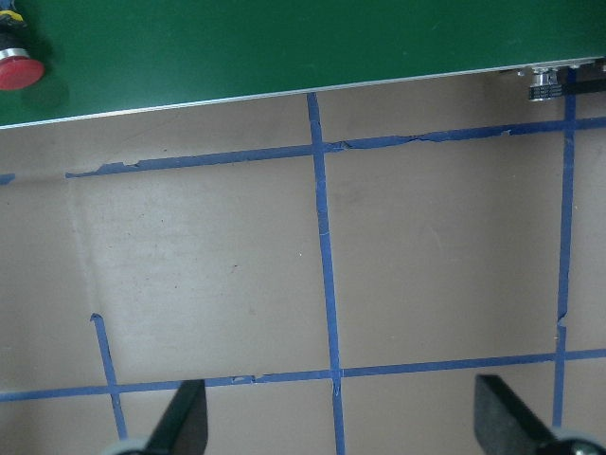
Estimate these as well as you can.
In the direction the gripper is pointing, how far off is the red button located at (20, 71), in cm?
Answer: Roughly 18.4 centimetres.
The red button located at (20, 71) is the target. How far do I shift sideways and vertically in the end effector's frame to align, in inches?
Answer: It's 8.9 inches to the left and 6.1 inches up.
